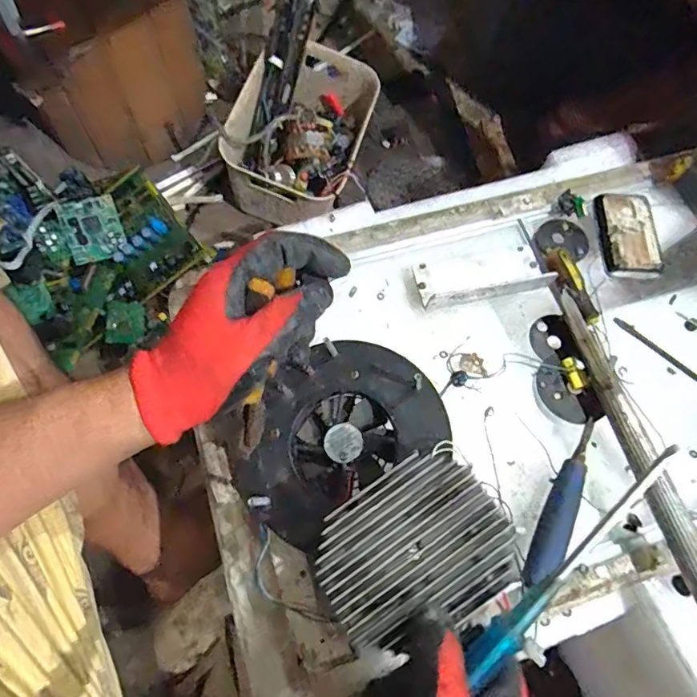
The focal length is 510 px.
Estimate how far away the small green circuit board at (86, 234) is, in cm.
79.2
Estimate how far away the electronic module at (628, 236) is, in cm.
54.2
